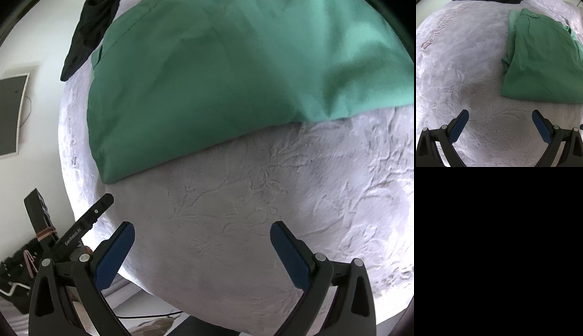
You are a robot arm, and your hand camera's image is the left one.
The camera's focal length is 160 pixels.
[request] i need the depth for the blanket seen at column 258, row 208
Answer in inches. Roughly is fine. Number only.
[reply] 5
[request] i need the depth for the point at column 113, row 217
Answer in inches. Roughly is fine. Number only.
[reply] 11
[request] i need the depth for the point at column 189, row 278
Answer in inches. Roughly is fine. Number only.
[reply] 7
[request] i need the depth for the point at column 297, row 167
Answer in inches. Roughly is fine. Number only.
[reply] 4
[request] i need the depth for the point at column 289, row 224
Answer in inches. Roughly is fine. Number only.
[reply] 5
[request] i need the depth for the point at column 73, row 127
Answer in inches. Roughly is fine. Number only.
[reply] 14
